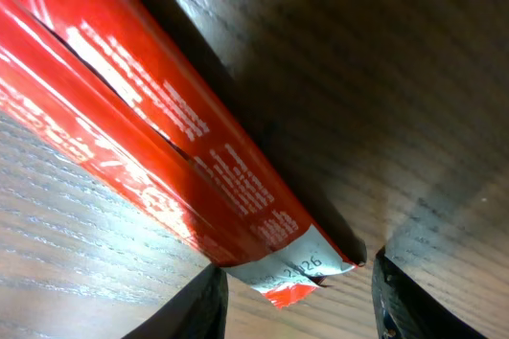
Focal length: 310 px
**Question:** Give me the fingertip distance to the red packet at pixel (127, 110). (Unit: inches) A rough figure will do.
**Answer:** 3 in

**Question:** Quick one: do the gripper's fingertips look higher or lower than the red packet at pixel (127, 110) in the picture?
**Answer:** lower

